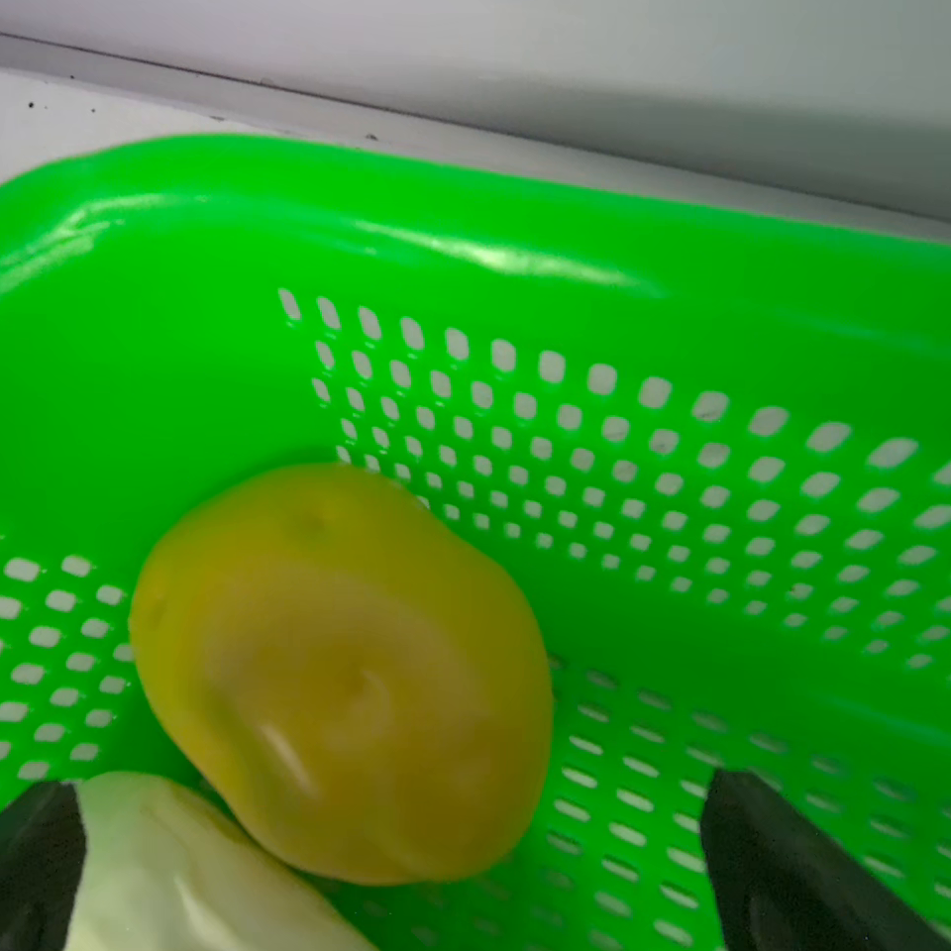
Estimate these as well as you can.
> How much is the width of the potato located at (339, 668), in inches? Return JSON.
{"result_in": 3.3}
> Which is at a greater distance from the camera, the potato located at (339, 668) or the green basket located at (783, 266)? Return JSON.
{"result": "potato"}
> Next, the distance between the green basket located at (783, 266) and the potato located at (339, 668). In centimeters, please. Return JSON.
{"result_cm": 8.7}
